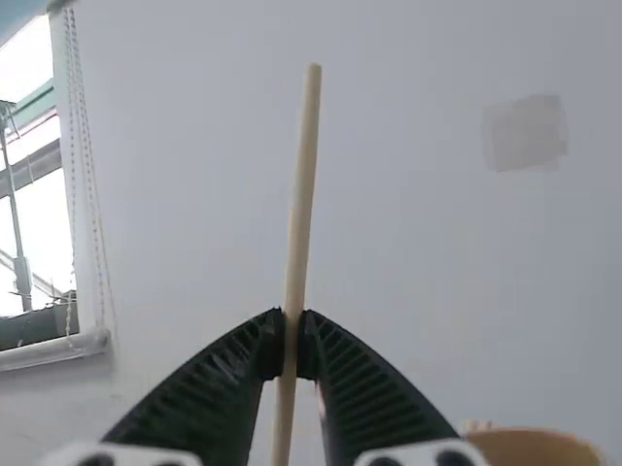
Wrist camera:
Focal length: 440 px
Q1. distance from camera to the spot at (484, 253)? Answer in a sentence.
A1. Seen from the camera, the spot at (484, 253) lies at a depth of 40.8cm.

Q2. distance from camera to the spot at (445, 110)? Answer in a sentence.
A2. Seen from the camera, the spot at (445, 110) lies at a depth of 42.1cm.

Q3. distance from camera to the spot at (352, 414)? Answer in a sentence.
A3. Seen from the camera, the spot at (352, 414) lies at a depth of 8.6cm.

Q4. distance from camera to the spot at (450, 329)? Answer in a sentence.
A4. Seen from the camera, the spot at (450, 329) lies at a depth of 42.4cm.

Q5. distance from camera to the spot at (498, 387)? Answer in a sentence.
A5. Seen from the camera, the spot at (498, 387) lies at a depth of 40.6cm.

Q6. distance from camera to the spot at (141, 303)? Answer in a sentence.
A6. Seen from the camera, the spot at (141, 303) lies at a depth of 59.9cm.

